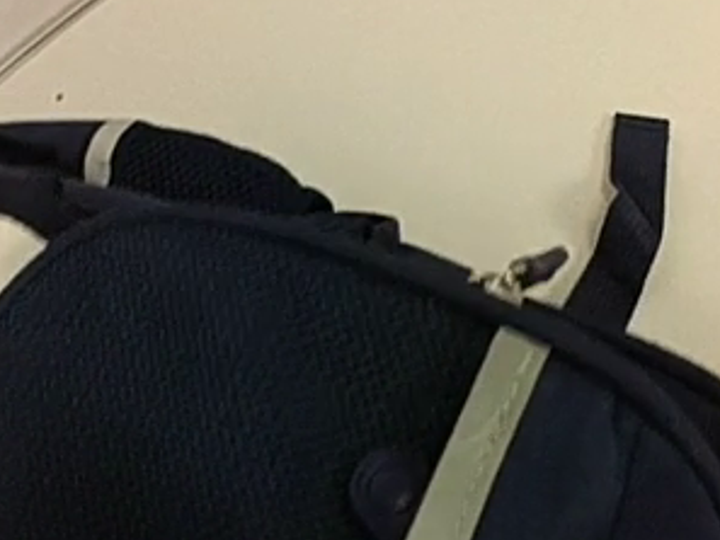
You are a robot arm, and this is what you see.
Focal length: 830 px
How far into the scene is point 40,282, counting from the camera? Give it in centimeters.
About 16.7 centimeters.
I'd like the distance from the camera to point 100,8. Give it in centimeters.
About 46.1 centimeters.
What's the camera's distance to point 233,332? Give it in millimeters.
About 152 millimeters.
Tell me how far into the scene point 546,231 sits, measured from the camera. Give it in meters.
About 0.317 meters.
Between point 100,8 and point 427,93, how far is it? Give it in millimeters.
About 219 millimeters.
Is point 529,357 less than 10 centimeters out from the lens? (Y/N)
N.
